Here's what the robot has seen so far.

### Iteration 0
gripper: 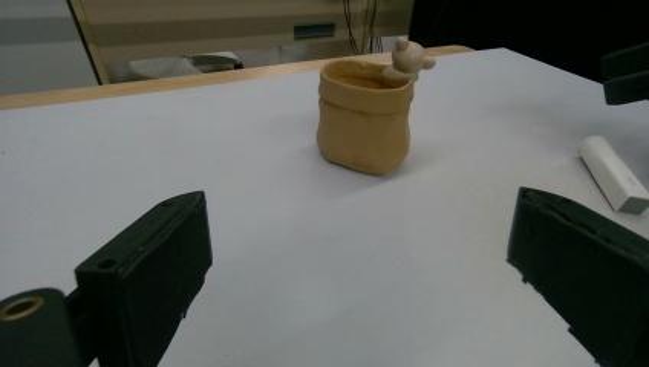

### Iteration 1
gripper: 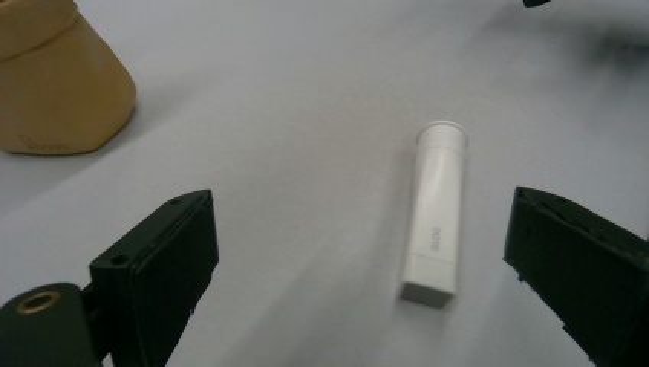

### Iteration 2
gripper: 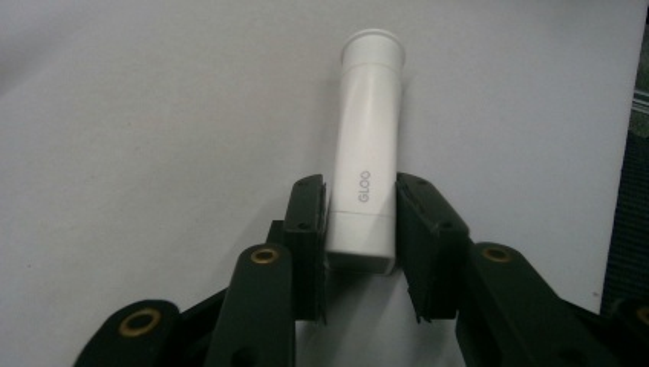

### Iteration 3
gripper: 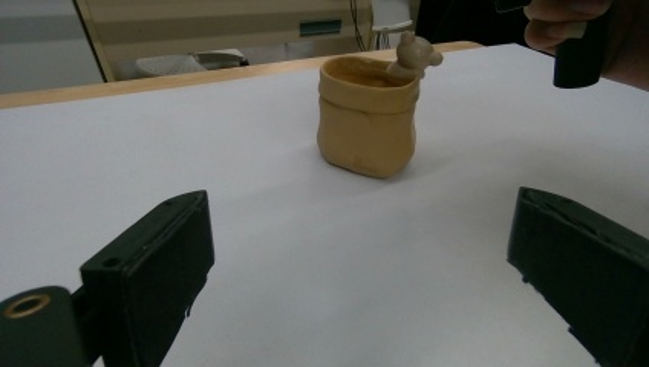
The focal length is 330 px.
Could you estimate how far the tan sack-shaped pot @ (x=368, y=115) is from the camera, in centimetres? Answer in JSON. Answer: {"value_cm": 23.9}
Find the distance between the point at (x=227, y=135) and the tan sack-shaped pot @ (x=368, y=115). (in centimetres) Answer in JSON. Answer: {"value_cm": 14.5}
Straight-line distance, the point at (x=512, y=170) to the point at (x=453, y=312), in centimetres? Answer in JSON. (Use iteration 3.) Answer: {"value_cm": 16.9}
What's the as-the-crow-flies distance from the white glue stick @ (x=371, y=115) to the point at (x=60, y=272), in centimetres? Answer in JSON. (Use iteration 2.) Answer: {"value_cm": 11.1}
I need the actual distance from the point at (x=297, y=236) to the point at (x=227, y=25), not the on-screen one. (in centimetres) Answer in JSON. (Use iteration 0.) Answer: {"value_cm": 136.4}
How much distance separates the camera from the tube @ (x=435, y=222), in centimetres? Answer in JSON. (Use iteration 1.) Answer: {"value_cm": 13.3}
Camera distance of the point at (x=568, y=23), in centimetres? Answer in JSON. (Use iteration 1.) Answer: {"value_cm": 29.4}
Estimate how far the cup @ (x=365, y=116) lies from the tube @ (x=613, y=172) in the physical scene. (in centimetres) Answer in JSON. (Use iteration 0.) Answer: {"value_cm": 22.7}
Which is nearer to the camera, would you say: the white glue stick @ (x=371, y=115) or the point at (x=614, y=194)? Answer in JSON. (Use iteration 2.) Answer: {"value": "white glue stick @ (x=371, y=115)"}
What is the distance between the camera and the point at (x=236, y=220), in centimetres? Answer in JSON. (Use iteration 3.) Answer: {"value_cm": 22.9}
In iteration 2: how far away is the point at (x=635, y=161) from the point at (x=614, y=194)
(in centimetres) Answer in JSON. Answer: {"value_cm": 2.0}
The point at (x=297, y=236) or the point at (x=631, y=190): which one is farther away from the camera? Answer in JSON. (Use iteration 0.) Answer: {"value": "point at (x=631, y=190)"}
